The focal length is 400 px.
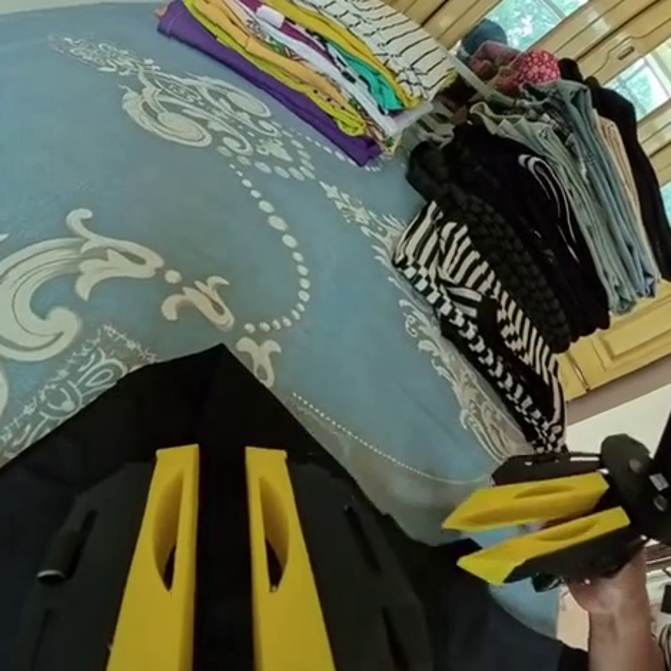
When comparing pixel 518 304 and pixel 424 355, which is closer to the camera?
pixel 424 355

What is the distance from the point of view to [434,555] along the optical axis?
0.244 meters

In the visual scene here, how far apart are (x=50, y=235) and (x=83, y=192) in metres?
0.049

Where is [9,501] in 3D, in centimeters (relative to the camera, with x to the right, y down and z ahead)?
(-12.1, 5.6, 10.7)

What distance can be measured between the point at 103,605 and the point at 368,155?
23.55 inches

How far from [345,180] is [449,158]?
26.8 centimetres

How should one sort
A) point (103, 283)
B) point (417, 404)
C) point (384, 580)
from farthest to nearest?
point (417, 404)
point (103, 283)
point (384, 580)

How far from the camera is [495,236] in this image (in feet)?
2.073

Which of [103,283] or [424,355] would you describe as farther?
[424,355]

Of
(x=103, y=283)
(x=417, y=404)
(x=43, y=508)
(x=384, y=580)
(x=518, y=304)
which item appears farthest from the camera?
(x=518, y=304)

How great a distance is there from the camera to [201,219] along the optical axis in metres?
0.284

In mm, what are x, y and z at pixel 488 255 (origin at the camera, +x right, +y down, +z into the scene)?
(246, -137, 651)

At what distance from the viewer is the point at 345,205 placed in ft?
1.469

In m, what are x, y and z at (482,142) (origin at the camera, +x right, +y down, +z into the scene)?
(0.248, -0.321, 0.632)

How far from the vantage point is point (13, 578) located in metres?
0.093

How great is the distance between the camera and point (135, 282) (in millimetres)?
216

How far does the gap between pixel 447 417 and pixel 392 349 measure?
7.7 cm

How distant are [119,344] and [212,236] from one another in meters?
0.120

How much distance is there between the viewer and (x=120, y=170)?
0.262 meters

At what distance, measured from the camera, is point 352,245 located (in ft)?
1.316

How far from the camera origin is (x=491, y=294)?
0.556 metres

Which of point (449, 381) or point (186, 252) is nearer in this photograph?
point (186, 252)

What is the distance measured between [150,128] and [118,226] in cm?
14.4
